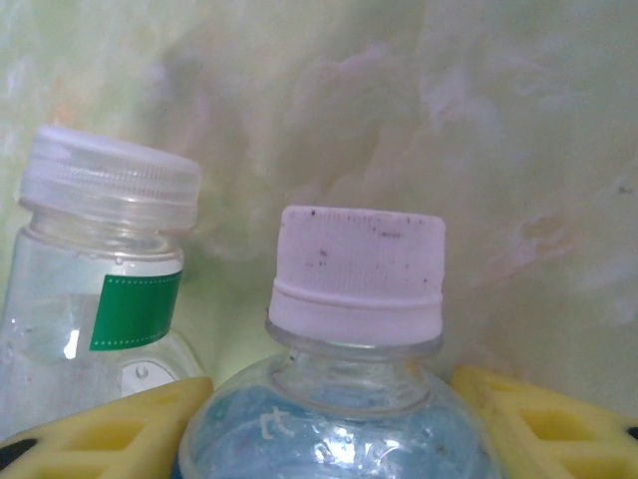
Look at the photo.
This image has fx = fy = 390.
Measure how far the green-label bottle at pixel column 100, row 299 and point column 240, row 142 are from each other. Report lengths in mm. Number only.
59
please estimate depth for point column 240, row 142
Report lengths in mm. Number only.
118
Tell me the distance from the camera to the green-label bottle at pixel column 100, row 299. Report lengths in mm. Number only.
88
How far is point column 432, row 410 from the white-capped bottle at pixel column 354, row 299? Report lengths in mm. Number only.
26
